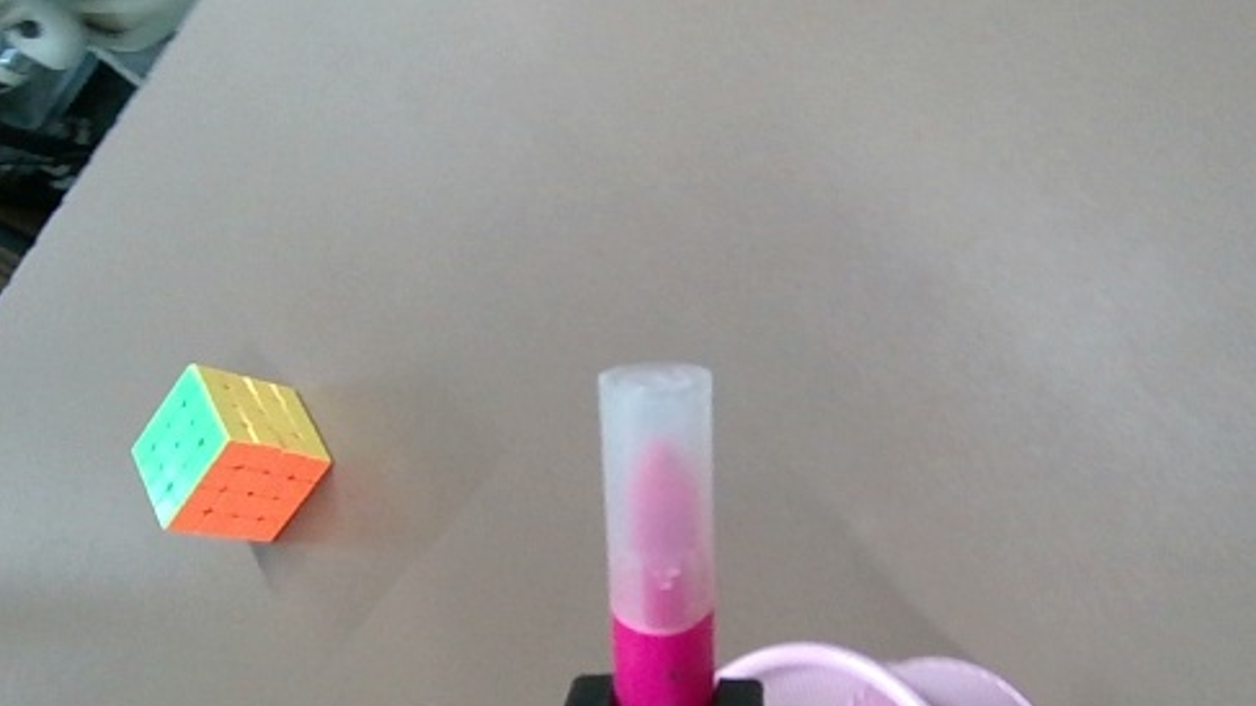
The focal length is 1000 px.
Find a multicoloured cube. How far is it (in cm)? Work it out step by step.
Pixel: (233, 457)
Edges: (181, 532), (279, 384)
Span in the image = sqrt((279 - 181)**2 + (532 - 384)**2) = 178 px
Actual span ~ 8.9 cm
Distance = focal length * actual span / span in the image = 1000 * 8.9 / 178 = 50.0 cm
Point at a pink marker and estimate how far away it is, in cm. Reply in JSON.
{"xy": [656, 405], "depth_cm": 13.3}
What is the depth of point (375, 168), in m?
0.54
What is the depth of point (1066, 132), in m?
0.34
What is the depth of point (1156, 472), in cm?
30.4
